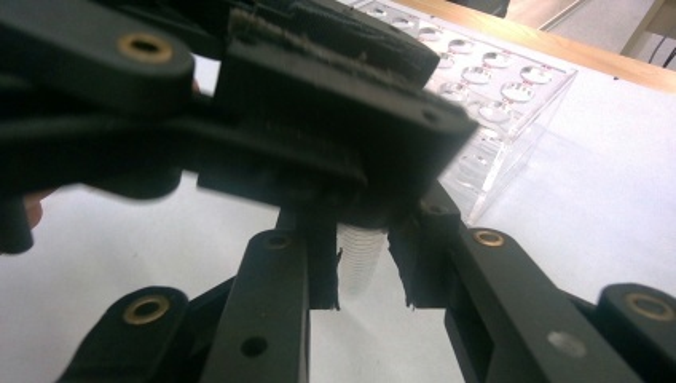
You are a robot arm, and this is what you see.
The spot at pixel <603, 37> appears at a camera distance of 72 in.
Measured from the camera, the spot at pixel <606, 192> is 9 in away.
The spot at pixel <624, 39> is more remote from the camera than the spot at pixel <94, 203> by 63 in.
As for the spot at pixel <616, 43> and the spot at pixel <581, 78>, the farther away is the spot at pixel <616, 43>.
A straight line from the spot at pixel <125, 280> to the spot at pixel <624, 39> would be 97 in long.
The spot at pixel <125, 280> is at a depth of 7 in.
The real-world distance between the spot at pixel <603, 37> and the spot at pixel <616, 43> is approximately 3 in.
